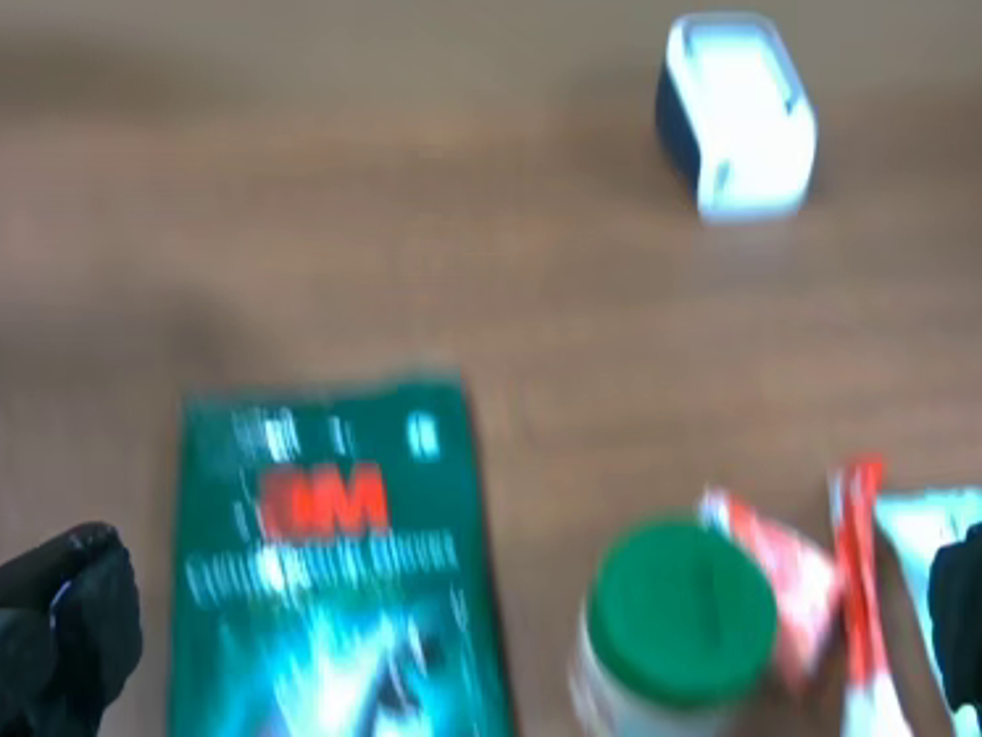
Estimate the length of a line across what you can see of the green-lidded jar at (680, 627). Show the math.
Physical span ≈ 6.8 cm
Opposite edges: (583, 627), (777, 627)
Apparent span = 777 − 583 = 194 px
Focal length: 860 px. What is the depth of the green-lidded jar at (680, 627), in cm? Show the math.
Depth = focal length × physical span / apparent span = 860 × 6.8 / 194 = 30.1 cm
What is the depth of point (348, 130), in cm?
63.6
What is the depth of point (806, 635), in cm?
35.3
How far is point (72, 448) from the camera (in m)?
0.416
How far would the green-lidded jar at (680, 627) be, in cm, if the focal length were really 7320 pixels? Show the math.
Depth = focal length × physical span / apparent span = 7320 × 6.8 / 194 = 256.6 cm
